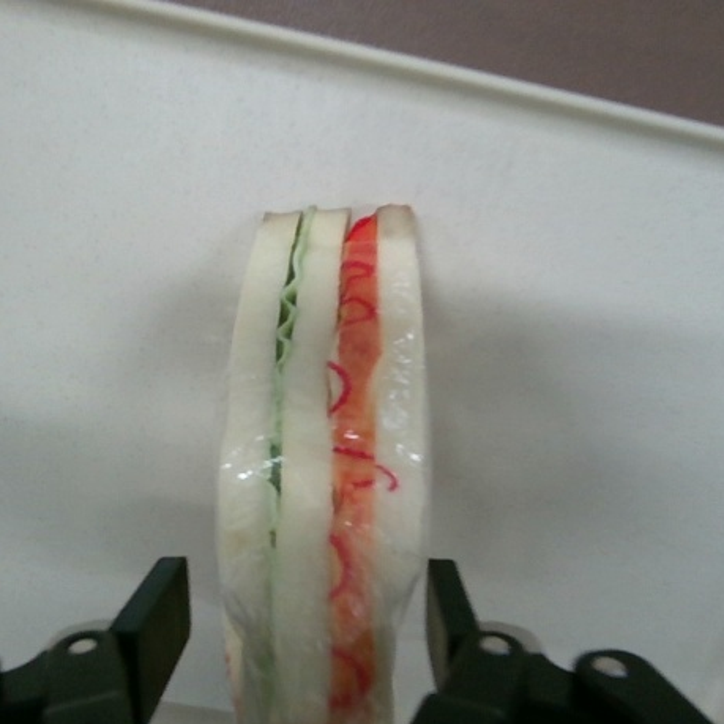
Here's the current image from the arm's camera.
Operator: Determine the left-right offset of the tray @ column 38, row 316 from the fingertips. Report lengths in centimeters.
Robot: 9.1 cm left or so.
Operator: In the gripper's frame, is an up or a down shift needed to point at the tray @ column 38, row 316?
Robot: You'd move up.
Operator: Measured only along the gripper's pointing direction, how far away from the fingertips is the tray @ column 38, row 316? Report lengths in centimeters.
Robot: Roughly 4.7 cm.
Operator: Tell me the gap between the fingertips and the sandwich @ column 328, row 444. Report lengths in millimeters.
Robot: The gap is 44 mm.
